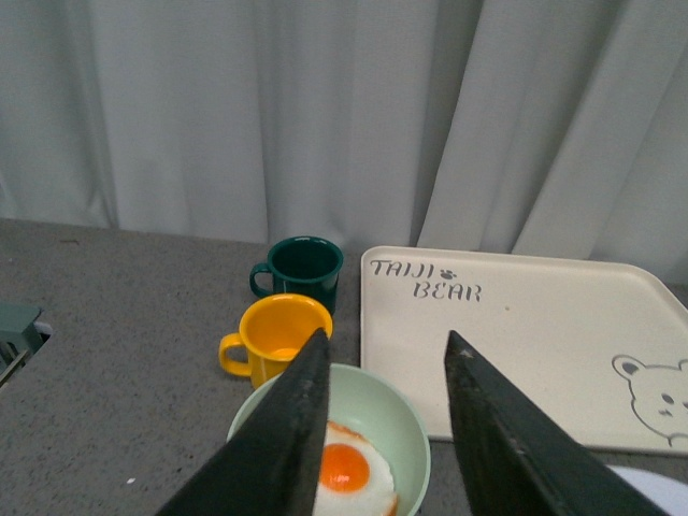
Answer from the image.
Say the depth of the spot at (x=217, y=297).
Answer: about 19 inches
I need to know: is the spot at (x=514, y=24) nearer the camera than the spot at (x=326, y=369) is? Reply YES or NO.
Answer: NO
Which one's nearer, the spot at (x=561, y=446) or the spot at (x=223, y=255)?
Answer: the spot at (x=561, y=446)
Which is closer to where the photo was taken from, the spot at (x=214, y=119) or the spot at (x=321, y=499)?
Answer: the spot at (x=321, y=499)
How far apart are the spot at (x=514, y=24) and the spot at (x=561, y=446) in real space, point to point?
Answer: about 17 inches
